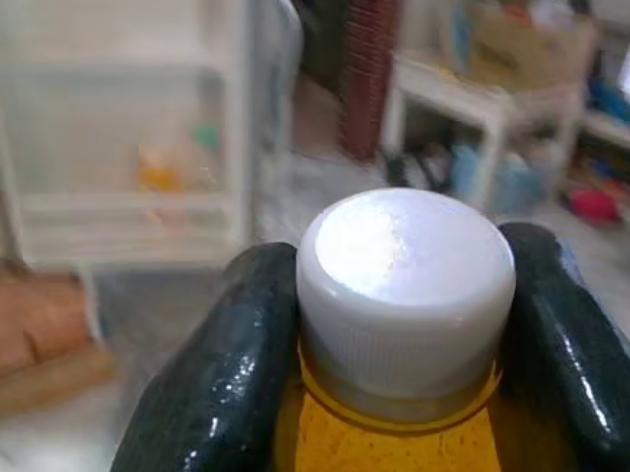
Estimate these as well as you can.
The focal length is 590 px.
Question: How far do you reckon pixel [116, 150] is from pixel [220, 308]?
Options: 53.5 centimeters | 299.5 centimeters | 95.0 centimeters | 168.7 centimeters
Answer: 95.0 centimeters

Question: Tell me how far into the scene pixel [348, 438] sits, measured from the camera.
Options: 23.6 centimeters | 4.6 centimeters | 13.7 centimeters | 7.9 centimeters
Answer: 7.9 centimeters

Question: i need the depth for pixel [116, 150]
Options: 14.5 centimeters | 27.2 centimeters | 51.1 centimeters | 96.0 centimeters
Answer: 96.0 centimeters

